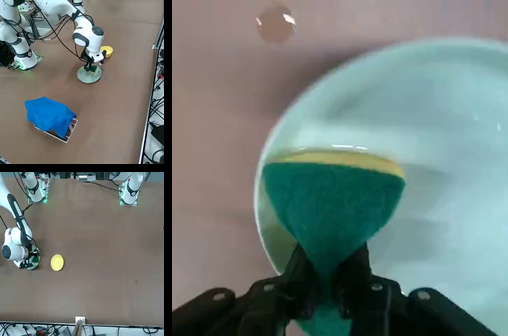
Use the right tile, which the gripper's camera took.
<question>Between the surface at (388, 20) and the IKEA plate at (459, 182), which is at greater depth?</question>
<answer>The IKEA plate at (459, 182)</answer>
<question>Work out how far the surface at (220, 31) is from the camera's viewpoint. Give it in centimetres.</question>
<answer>13.7 cm</answer>
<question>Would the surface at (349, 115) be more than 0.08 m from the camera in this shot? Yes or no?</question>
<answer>Yes</answer>
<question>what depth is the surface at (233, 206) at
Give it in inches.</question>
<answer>7.0 in</answer>
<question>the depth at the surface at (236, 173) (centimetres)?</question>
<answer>16.8 cm</answer>
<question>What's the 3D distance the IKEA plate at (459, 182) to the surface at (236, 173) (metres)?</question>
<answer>0.130 m</answer>
